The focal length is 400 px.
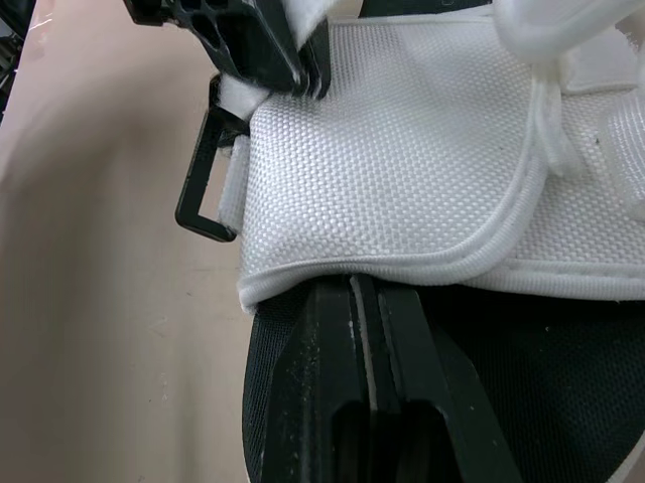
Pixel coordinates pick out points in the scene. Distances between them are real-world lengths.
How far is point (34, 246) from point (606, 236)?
0.218 metres

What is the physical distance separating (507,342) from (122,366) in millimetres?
121

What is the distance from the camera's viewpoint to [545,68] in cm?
9.3

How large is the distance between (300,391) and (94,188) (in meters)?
0.183

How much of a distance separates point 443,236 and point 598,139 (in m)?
0.043

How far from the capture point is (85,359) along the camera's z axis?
0.141 meters

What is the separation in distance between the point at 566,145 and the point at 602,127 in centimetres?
1.1

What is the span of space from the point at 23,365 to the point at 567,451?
0.570ft

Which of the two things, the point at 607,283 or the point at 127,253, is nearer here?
the point at 607,283

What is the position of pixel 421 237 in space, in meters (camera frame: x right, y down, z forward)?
(0.020, 0.000, 0.078)

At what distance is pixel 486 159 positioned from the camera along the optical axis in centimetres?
8.5

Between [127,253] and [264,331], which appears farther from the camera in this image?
[127,253]

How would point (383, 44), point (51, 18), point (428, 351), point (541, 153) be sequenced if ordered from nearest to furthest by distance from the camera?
point (428, 351)
point (541, 153)
point (383, 44)
point (51, 18)

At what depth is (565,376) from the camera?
0.081 m

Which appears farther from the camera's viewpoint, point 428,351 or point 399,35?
point 399,35

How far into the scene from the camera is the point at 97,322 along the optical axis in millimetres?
149

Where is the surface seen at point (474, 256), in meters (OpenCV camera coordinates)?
(0.030, 0.003, 0.077)

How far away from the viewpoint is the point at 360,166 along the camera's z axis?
88 millimetres

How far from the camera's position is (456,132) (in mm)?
90

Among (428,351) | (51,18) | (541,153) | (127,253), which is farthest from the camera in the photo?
(51,18)

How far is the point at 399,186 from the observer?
85 millimetres

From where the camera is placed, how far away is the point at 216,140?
0.379ft

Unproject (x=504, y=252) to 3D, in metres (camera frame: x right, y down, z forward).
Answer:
(0.036, 0.002, 0.078)
